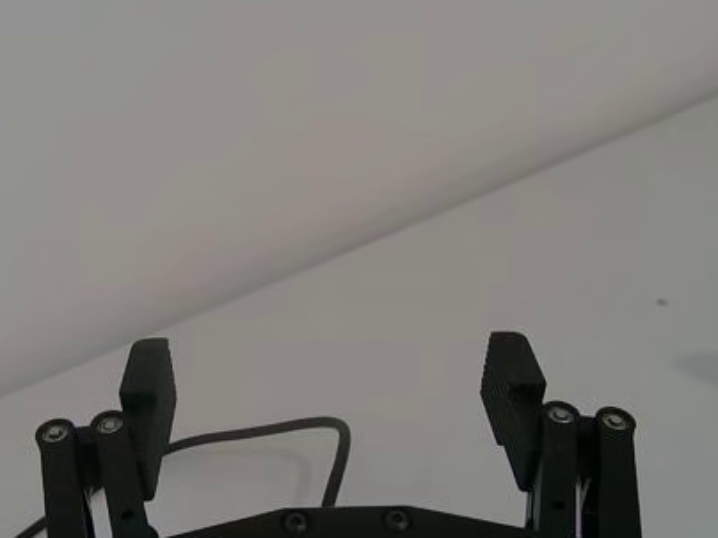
- Distance of the spot at pixel [551, 162] from camera < 30 inches? (Y/N)
- Y
- Which of these is closer to the viewer: the spot at pixel [391, 368] or the spot at pixel [272, 480]?
- the spot at pixel [272, 480]
- What's the camera's distance to the spot at pixel [601, 320]?
- 16.0 inches
- Give the depth of the spot at pixel [66, 336] relative to the camera.
- 16.7 inches
- What's the range from the camera to the spot at pixel [482, 256]?
- 19.3 inches
- what is distance of the spot at pixel [198, 441] to the camera
- 14.9 inches
- how far apart the spot at pixel [66, 336] and the spot at pixel [198, 441]
- 4.6 inches
